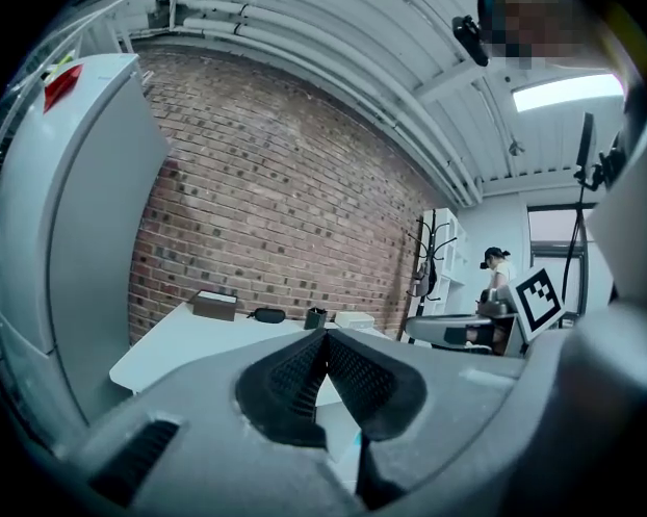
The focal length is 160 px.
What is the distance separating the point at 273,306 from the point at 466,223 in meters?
3.070

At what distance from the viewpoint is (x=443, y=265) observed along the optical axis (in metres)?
1.242

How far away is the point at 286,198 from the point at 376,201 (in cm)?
75.9

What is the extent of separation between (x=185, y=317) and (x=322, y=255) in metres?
0.824

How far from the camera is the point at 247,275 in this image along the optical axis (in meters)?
0.816

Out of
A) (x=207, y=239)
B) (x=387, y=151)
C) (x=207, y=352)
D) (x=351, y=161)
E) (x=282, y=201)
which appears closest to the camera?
(x=207, y=352)

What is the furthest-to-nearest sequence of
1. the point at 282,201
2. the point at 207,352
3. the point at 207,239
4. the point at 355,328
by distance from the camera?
1. the point at 355,328
2. the point at 282,201
3. the point at 207,239
4. the point at 207,352

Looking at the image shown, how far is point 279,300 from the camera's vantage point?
907mm

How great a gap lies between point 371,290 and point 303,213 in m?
0.824

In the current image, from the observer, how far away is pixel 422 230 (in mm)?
1523

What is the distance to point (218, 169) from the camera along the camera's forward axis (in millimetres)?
696

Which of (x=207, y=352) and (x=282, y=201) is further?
(x=282, y=201)

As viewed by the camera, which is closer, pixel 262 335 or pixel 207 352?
pixel 207 352

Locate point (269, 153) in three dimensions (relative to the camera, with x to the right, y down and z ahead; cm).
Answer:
(-32.8, -63.6, 81.6)

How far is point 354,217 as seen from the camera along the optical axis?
1135 millimetres

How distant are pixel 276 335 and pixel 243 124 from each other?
1.211m

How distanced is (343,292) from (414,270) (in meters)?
0.955

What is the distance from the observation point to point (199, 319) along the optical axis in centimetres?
57.2

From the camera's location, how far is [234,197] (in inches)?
29.69

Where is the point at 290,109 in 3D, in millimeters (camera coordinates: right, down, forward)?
(-238, -1052, 840)

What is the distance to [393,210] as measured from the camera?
1354 millimetres

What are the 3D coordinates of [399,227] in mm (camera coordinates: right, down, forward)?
(737, -299, 1404)

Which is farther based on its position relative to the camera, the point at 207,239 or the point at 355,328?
the point at 355,328
